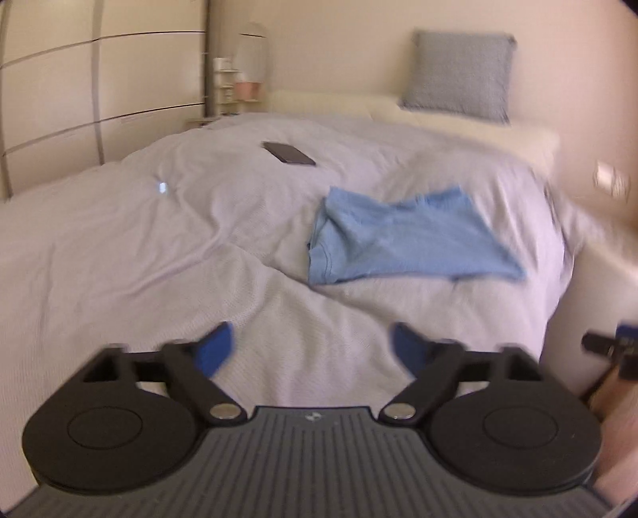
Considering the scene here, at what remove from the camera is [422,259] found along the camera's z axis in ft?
1.14

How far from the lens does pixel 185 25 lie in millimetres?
1192

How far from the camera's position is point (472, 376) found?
0.259 feet

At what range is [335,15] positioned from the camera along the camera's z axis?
1.01 metres

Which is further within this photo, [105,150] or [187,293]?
[105,150]

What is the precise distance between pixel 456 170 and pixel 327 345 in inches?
19.84

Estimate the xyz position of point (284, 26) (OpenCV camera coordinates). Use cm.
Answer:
(-17.2, -121.4, 116.0)

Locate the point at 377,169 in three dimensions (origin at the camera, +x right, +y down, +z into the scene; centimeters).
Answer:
(13.3, -21.8, 64.6)

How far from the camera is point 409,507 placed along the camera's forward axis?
0.04 metres

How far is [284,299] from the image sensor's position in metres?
0.30

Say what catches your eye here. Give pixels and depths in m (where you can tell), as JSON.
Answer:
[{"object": "wardrobe", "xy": [79, 99]}, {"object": "grey cushion", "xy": [457, 75], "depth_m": 0.787}, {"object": "light blue garment", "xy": [407, 239], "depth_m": 0.391}, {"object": "pale bedspread", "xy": [200, 259], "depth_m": 0.383}]

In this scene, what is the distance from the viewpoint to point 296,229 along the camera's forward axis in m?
0.45

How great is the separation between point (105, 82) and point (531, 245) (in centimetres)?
185.8

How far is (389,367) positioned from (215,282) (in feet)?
0.69

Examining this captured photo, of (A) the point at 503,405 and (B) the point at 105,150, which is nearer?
(A) the point at 503,405

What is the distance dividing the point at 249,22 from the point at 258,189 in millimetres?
1468

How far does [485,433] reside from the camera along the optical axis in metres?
0.05

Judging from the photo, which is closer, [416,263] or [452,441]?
[452,441]
